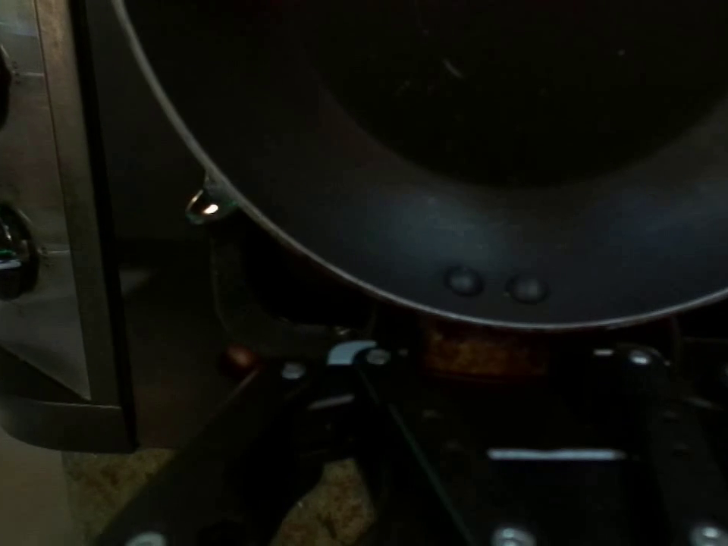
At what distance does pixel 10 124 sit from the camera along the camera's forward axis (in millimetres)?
238

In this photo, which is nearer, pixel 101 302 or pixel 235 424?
pixel 235 424

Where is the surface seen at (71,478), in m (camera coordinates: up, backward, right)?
(-0.106, -0.288, -0.150)

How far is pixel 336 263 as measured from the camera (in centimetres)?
13.3

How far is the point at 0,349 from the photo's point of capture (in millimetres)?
291

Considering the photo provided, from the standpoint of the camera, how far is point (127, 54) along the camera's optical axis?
0.213 meters

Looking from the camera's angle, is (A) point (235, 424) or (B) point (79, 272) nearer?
(A) point (235, 424)

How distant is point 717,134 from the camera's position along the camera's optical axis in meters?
0.153

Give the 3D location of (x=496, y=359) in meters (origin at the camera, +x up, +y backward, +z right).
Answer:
(-0.022, -0.143, 0.034)

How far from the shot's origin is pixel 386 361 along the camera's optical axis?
12.3 centimetres

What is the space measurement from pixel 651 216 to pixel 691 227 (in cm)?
1.0

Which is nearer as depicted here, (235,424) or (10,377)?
(235,424)

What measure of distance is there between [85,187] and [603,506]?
0.712 ft

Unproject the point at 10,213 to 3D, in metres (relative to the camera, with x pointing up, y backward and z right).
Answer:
(0.027, -0.252, -0.158)

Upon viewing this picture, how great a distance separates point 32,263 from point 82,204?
50mm

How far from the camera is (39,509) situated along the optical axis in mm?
683

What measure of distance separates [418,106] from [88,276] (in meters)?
0.161

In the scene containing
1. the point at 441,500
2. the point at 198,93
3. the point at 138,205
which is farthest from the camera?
the point at 138,205

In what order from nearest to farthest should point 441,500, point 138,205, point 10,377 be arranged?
point 441,500 < point 138,205 < point 10,377

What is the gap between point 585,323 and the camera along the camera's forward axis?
0.133 m

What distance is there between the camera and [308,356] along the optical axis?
0.220 m

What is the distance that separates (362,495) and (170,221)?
163mm

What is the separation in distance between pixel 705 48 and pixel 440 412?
0.130 metres
